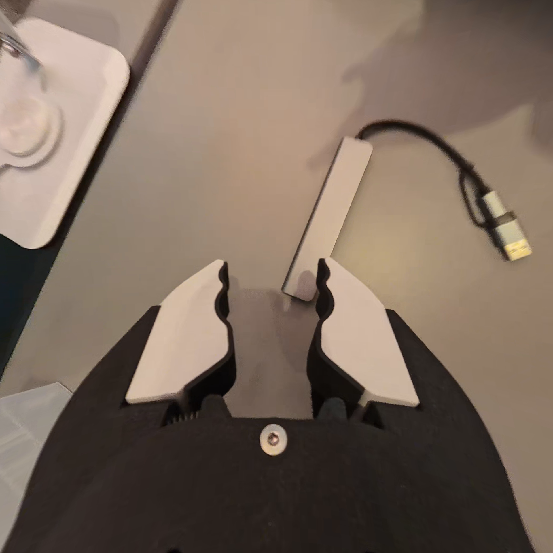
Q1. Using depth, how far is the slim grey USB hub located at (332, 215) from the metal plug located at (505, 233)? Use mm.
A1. 125 mm or so.

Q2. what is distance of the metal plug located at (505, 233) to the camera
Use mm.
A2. I'd estimate 170 mm.

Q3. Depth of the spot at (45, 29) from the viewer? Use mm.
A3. The depth is 254 mm.

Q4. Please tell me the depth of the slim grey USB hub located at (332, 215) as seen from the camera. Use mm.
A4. The depth is 195 mm.

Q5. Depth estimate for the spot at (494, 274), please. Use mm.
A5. The depth is 177 mm.

